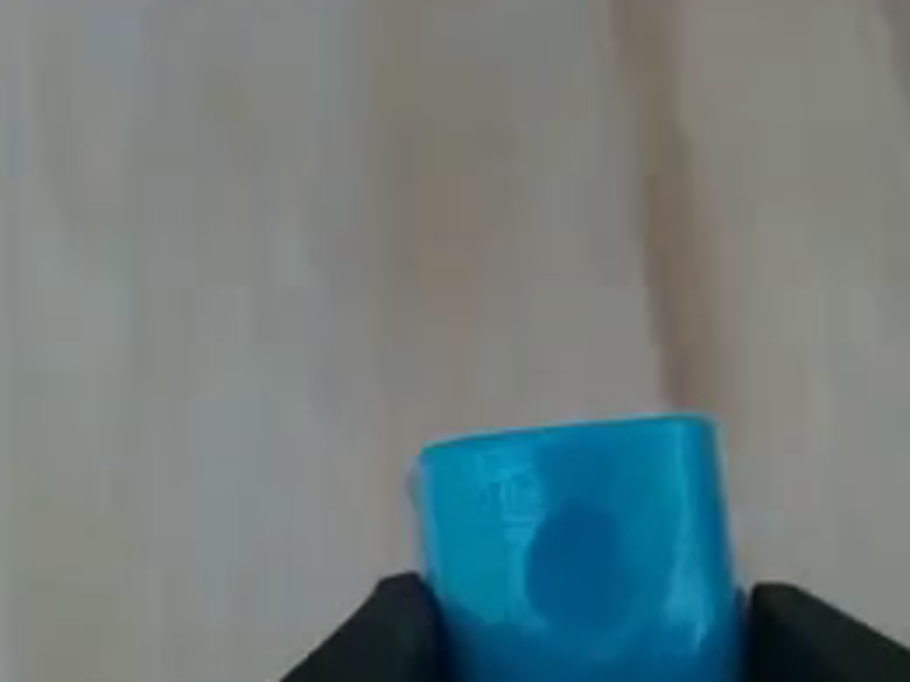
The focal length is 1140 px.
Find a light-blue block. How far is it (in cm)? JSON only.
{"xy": [575, 606], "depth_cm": 8.9}
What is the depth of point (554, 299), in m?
0.189
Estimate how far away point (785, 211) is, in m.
0.187
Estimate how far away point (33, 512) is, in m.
0.192
